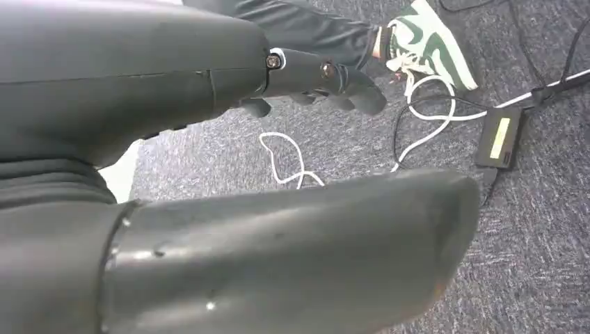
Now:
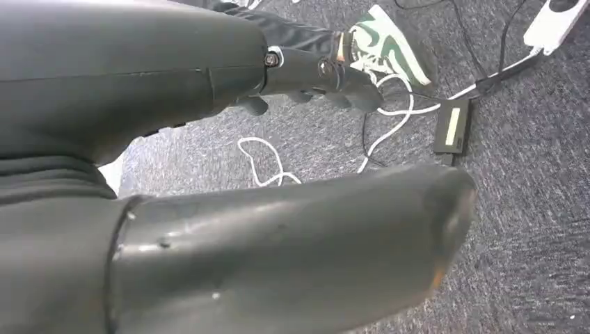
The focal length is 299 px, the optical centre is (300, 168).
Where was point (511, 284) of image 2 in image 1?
[557, 320]
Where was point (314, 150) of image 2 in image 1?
[339, 150]
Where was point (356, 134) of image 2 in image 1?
[387, 137]
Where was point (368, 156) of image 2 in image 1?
[399, 161]
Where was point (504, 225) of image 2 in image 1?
[553, 253]
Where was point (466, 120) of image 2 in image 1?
[516, 131]
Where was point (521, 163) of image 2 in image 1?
[579, 185]
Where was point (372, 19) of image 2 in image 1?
[415, 13]
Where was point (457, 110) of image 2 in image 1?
[506, 120]
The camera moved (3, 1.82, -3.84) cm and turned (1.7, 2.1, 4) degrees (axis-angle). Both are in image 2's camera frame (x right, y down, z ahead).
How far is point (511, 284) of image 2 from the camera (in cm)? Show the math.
Match in image 1: (557, 320)
Lens distortion: small
Corrected for the turn = (557, 320) rotated by (-1.7, -2.1, -4) degrees = (552, 309)
Disparity in x = 552 - 511 = 41 px
Pixels from centre = 552 - 300 = 252 px
Depth = (focal length * move right - pixels from centre * move ahead) / disparity = (299 * 3 - 252 * (-3.84)) / 41 = (897 - (-967.68)) / 41 = 1864.68 / 41 = 45.5 cm
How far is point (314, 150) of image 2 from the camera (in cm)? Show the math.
Match in image 1: (339, 150)
Lens distortion: small
Corrected for the turn = (339, 150) rotated by (-1.7, -2.1, -4) degrees = (327, 157)
Disparity in x = 327 - 314 = 13 px
Pixels from centre = 327 - 300 = 27 px
Depth = (focal length * move right - pixels from centre * move ahead) / disparity = (299 * 3 - 27 * (-3.84)) / 13 = (897 - (-103.68)) / 13 = 1000.68 / 13 = 77.0 cm
